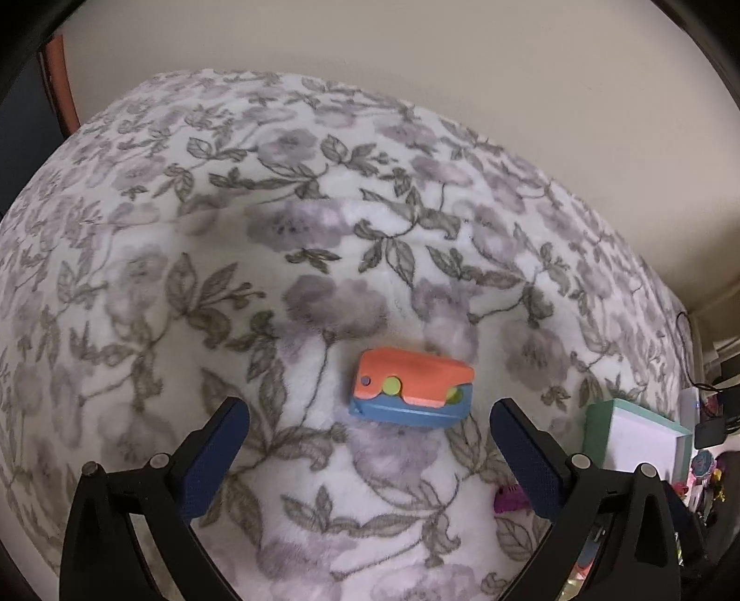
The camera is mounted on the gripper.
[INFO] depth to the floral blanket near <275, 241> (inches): 7.6
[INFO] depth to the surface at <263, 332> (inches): 6.5
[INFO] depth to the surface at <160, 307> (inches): 6.2
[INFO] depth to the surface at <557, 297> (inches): 8.7
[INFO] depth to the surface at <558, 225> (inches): 10.7
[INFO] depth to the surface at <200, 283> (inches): 6.7
